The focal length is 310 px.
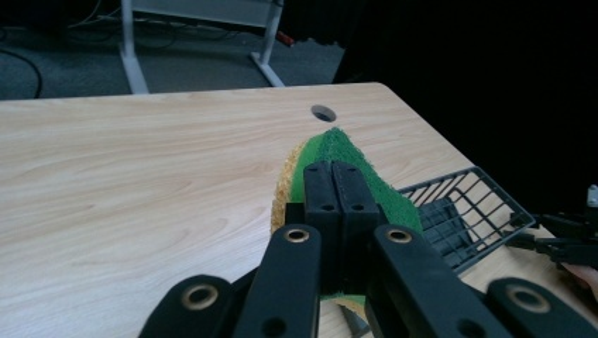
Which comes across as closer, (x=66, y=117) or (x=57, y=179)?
(x=57, y=179)

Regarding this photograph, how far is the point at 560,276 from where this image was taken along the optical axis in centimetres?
45.6

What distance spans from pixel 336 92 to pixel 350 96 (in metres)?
0.033

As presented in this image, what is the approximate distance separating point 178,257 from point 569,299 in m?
0.523

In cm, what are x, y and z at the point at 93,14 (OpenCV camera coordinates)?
(-108.5, -81.7, 160.2)

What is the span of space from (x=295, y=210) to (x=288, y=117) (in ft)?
1.422

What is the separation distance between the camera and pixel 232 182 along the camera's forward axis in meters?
0.380

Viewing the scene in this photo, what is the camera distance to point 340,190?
89mm

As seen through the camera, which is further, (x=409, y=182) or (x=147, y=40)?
(x=147, y=40)

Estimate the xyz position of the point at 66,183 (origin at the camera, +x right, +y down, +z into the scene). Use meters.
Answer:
(-0.237, 0.015, 0.310)

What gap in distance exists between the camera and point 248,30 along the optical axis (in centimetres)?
213.9

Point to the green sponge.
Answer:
(334, 151)

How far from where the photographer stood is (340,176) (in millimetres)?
97

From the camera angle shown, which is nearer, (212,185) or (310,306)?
(310,306)

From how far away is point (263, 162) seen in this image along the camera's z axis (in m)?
0.422

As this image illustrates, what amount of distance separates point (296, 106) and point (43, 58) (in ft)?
4.761

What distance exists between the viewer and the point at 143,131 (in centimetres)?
39.0

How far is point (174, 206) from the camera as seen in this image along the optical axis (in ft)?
1.090
